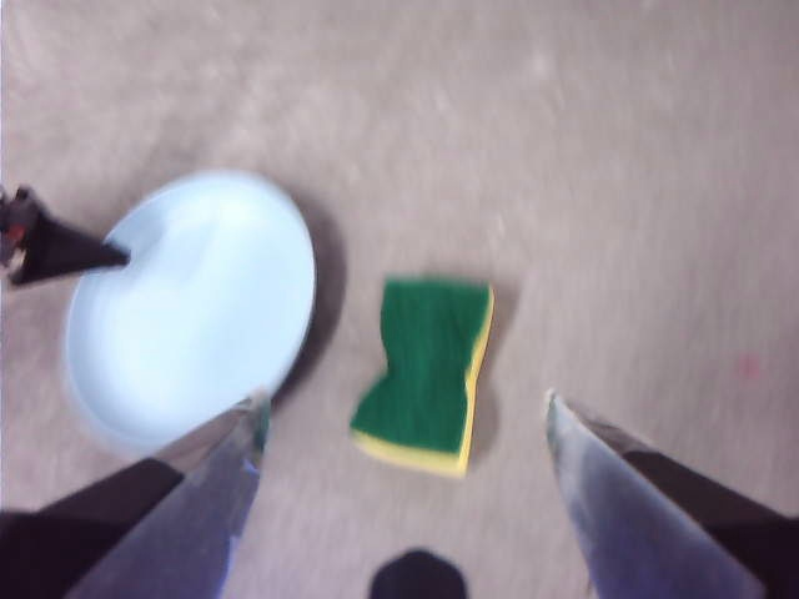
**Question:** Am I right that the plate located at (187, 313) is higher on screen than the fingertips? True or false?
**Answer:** True.

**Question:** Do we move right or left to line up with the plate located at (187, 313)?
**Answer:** Left.

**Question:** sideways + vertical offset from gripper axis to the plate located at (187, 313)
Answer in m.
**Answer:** Left by 0.165m; down by 0.092m.

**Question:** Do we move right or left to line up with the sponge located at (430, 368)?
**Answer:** Right.

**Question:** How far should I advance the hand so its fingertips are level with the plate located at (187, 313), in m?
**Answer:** 0.275m.

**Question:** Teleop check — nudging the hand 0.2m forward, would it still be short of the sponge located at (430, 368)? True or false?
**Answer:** False.

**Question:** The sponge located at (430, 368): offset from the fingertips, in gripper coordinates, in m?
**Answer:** Right by 0.012m; down by 0.077m; forward by 0.160m.

